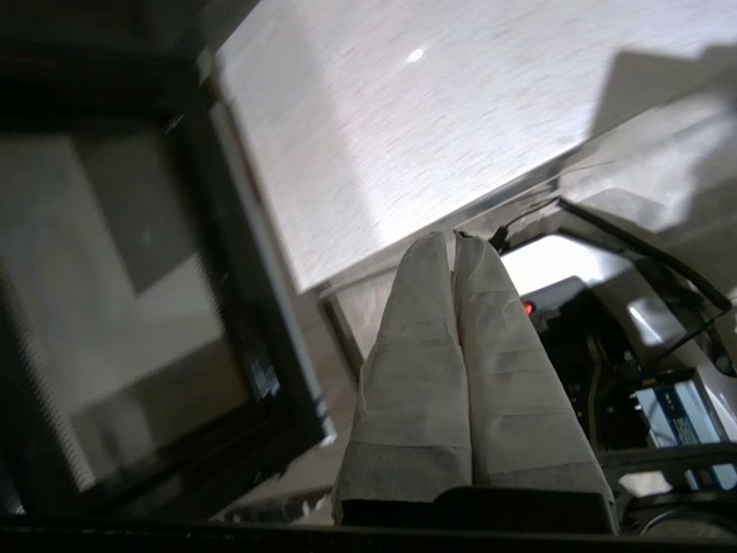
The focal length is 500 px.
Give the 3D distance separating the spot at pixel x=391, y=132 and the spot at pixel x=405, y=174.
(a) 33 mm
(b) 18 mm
(a)
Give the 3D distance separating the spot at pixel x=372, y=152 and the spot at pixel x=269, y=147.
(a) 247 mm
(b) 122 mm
(b)
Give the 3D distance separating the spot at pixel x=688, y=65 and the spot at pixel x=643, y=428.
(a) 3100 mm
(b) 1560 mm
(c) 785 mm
(c)
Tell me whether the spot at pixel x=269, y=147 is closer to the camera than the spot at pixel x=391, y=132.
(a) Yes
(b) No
(b)
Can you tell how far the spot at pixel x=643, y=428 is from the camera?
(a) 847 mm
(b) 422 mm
(a)
